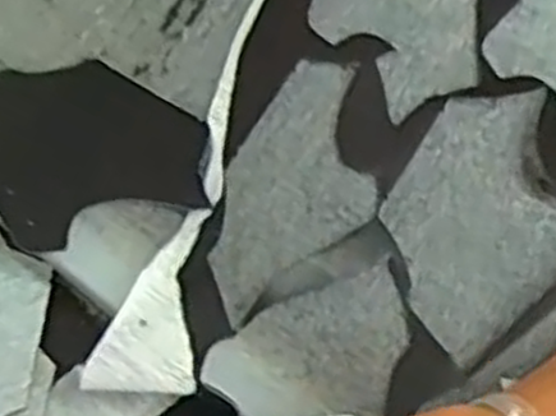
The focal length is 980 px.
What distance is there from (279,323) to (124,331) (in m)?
0.070

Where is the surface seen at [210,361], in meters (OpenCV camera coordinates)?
(-0.030, 0.069, 0.436)

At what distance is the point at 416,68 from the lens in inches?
19.89

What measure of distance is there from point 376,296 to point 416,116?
97 mm

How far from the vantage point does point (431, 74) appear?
50.2cm

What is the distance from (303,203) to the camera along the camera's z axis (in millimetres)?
477

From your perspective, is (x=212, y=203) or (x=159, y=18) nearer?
(x=212, y=203)

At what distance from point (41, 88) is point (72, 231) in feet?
0.271

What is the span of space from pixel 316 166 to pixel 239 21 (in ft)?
0.311

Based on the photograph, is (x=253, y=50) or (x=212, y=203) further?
(x=253, y=50)

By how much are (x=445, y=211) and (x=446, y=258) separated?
0.024m

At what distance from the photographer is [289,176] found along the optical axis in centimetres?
48.4

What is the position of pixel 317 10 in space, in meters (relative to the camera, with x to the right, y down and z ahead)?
(0.021, -0.104, 0.523)

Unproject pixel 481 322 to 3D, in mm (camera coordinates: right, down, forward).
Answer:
(94, 53, 448)

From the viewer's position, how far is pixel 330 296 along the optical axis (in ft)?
1.494

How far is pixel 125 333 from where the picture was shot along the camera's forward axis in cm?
44.5

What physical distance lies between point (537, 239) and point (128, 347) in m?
0.198

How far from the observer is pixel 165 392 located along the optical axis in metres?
0.445

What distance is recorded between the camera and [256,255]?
468 mm

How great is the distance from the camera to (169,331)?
444 millimetres
